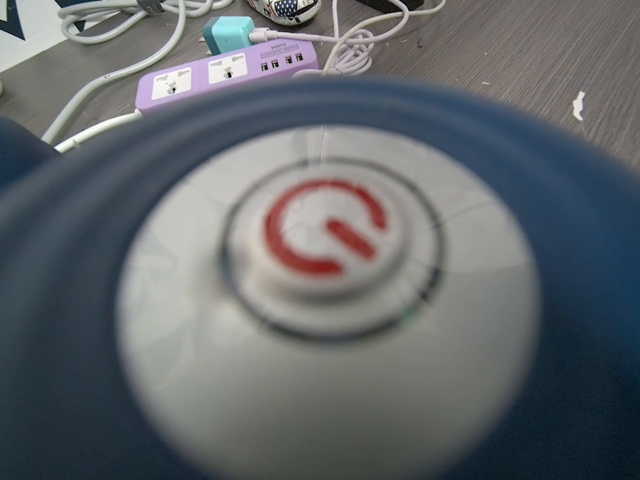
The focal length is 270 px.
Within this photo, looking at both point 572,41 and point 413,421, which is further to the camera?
point 572,41

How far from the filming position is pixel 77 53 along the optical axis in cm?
33.7

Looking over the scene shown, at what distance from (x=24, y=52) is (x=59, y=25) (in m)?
0.063

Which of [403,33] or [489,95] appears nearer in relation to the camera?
[489,95]

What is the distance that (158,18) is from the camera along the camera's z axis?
0.357 m

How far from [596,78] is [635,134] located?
0.065 meters

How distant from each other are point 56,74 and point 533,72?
1.661 feet

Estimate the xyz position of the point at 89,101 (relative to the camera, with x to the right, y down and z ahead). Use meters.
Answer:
(-0.241, -0.136, 0.285)

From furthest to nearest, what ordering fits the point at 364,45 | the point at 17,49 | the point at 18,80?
the point at 17,49
the point at 18,80
the point at 364,45

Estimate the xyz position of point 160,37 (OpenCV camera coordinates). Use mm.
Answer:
(-196, -235, 331)

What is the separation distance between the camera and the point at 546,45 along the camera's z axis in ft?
0.796

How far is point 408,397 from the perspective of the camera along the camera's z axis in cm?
11.4

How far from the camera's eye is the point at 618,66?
0.219 meters

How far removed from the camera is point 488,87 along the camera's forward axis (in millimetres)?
226

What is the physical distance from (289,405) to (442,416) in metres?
0.062

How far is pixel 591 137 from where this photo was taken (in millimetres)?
189

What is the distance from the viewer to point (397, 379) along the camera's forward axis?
11.9 cm
